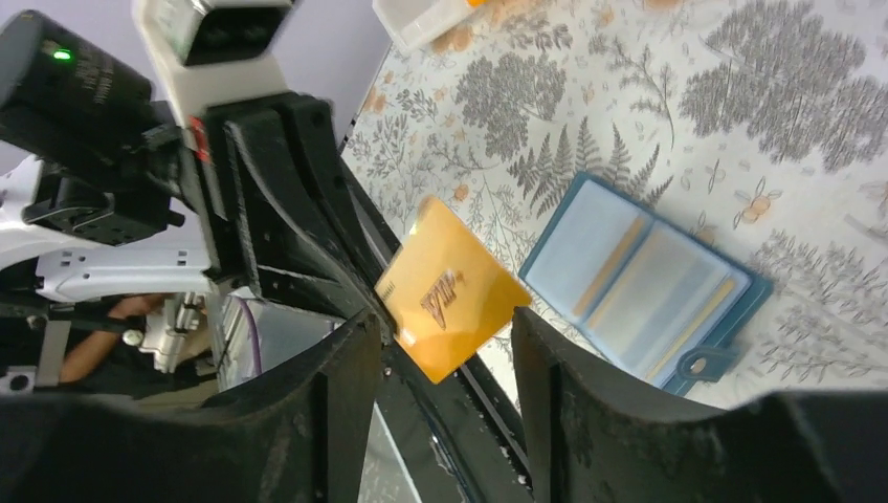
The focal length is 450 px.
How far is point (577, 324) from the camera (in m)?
0.338
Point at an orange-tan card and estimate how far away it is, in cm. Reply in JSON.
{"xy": [448, 290], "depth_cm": 18.4}
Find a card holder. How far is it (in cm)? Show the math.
Pixel: (658, 298)
Opposite edges: (542, 234), (730, 345)
Size in the image = √((730 - 542)² + (345 - 234)²) = 218 px
True size ≈ 15.4 cm
Depth = focal length × true size / size in the image = 450 × 15.4 / 218 = 31.8 cm
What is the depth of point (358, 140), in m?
0.672
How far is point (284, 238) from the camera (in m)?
0.233
